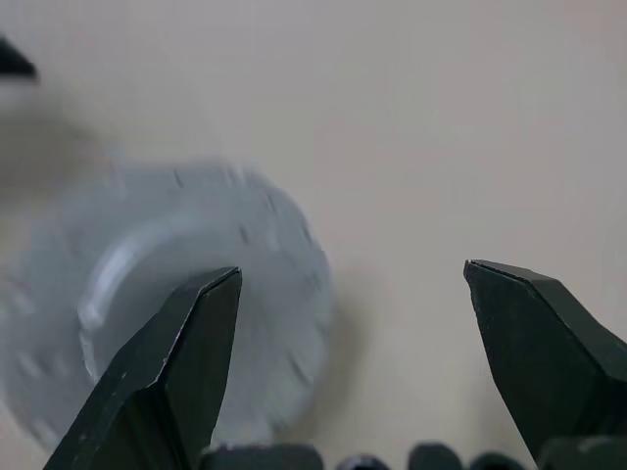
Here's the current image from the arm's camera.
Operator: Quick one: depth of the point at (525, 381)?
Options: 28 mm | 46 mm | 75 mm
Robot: 75 mm
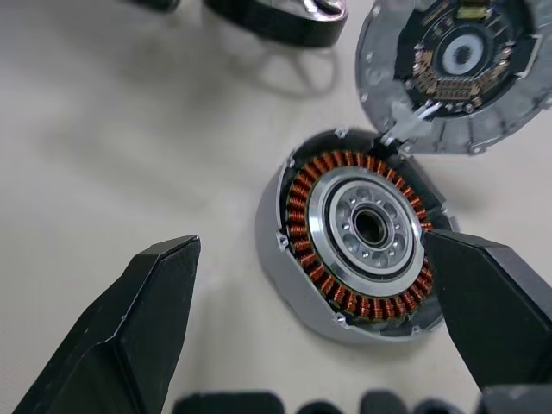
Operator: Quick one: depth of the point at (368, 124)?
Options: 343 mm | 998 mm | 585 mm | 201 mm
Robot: 201 mm
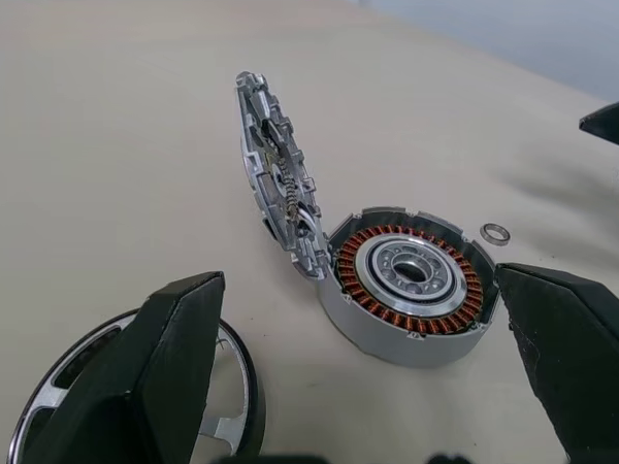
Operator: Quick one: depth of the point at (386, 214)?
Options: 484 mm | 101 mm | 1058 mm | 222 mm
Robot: 222 mm
